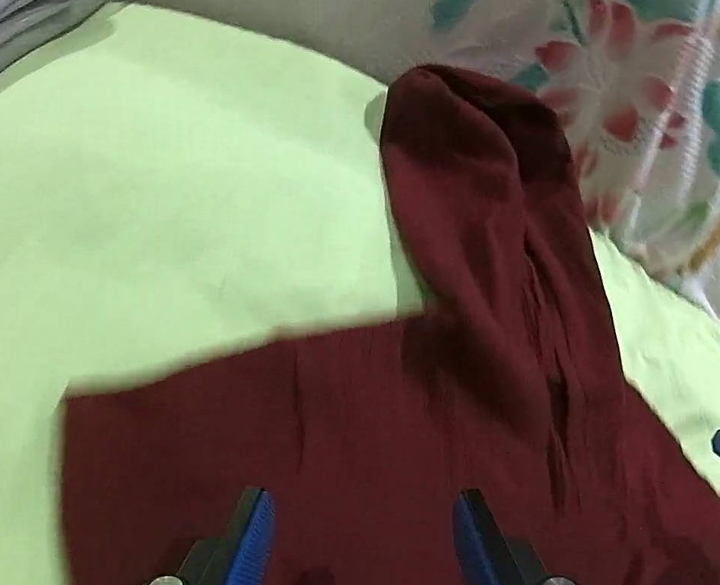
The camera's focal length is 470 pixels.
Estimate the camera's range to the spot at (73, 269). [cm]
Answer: 17.8cm
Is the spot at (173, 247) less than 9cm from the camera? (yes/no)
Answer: no
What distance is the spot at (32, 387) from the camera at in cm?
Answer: 14.5cm
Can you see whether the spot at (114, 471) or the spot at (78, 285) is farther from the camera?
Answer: the spot at (78, 285)
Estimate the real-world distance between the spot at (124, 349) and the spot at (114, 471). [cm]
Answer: 5.2cm
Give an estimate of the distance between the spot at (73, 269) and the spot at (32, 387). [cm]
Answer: 5.7cm
